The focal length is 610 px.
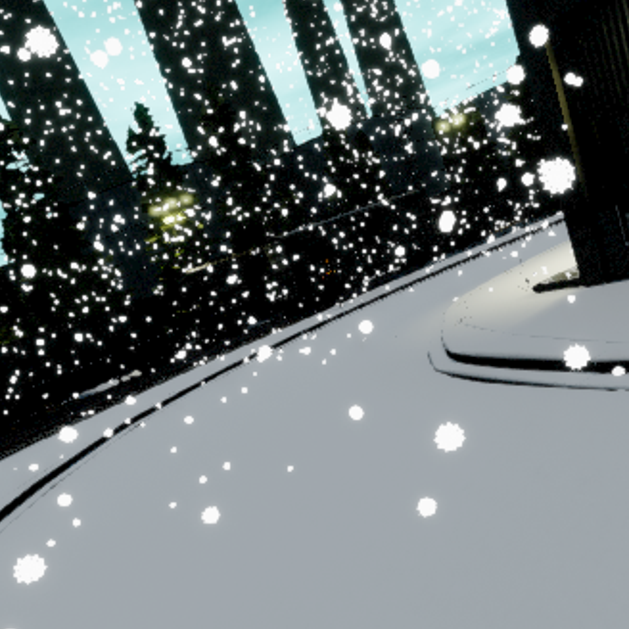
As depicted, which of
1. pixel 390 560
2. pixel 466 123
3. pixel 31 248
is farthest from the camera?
pixel 466 123

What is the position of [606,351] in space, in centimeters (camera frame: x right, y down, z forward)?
(405, 51, 806)

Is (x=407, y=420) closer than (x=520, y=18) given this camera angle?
Yes

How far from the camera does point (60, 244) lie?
156 feet

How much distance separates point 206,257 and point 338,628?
41.9 m

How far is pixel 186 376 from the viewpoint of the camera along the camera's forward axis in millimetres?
29389

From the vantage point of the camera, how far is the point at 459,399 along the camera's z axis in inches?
378

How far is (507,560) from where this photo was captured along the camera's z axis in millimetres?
4558

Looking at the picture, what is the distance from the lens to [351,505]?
23.2 feet

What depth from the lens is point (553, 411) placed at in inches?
294

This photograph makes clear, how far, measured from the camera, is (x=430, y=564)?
5.01 meters

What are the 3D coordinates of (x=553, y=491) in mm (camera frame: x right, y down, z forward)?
(2265, 1677, 5385)

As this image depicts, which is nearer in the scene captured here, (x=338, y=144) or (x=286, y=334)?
(x=286, y=334)

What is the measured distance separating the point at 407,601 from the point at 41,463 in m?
17.2

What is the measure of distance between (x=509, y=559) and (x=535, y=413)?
3.42m

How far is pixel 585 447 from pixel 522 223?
4644cm

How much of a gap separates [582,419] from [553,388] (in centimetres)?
154

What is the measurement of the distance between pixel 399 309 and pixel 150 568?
769 inches

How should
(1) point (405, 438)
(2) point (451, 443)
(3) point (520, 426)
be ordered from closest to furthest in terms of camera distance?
(2) point (451, 443), (3) point (520, 426), (1) point (405, 438)

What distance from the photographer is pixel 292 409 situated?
551 inches

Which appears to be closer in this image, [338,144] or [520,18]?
[520,18]

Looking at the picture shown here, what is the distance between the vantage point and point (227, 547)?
7.31m

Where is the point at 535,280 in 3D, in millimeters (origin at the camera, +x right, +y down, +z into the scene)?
(6399, -919, 17335)
